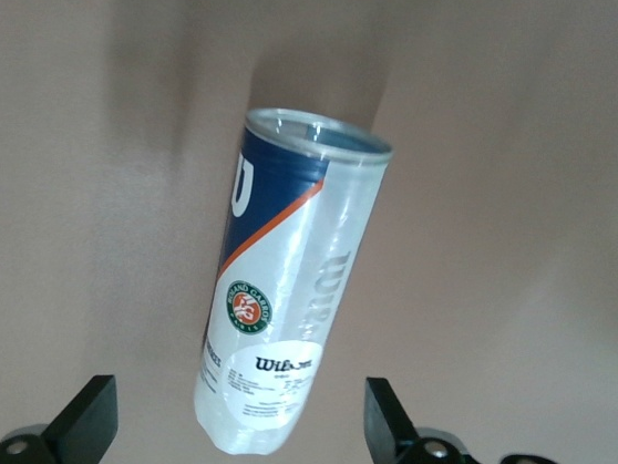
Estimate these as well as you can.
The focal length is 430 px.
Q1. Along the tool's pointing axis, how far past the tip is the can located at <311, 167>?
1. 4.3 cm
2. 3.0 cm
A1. 2

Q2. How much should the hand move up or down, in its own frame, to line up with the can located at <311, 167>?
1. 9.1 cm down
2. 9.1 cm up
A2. 2

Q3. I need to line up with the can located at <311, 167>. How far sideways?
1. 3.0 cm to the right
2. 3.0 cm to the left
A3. 1

